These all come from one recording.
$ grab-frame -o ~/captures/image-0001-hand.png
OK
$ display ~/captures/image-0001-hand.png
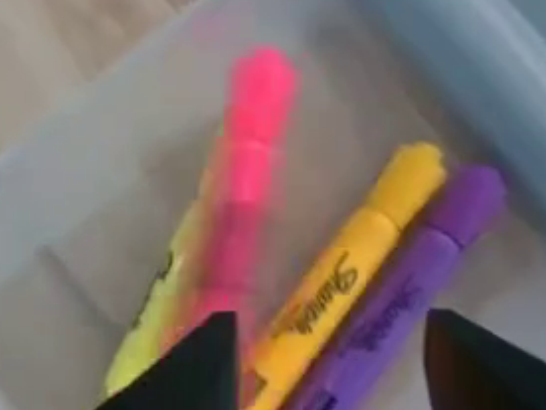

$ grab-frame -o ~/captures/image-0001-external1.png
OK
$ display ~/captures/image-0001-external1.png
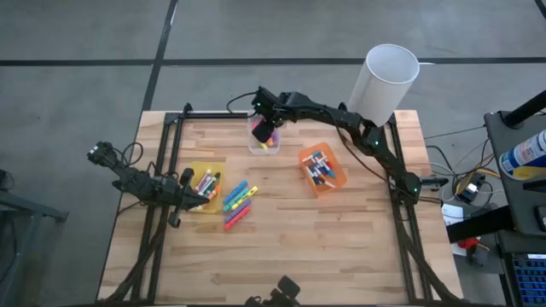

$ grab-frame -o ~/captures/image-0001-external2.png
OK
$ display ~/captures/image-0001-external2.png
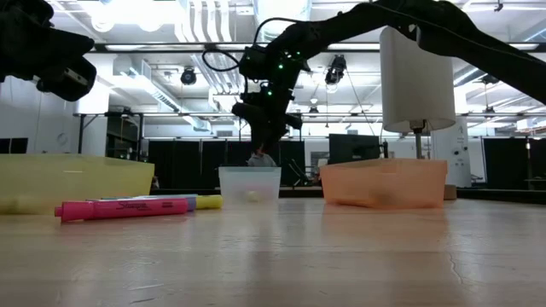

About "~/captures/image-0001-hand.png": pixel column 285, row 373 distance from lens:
196 mm.
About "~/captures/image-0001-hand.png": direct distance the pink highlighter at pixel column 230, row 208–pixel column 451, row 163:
79 mm.
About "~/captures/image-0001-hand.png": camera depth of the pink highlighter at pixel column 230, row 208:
202 mm.
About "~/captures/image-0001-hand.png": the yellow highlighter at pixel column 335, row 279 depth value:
200 mm.
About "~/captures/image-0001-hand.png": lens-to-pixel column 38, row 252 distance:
215 mm.
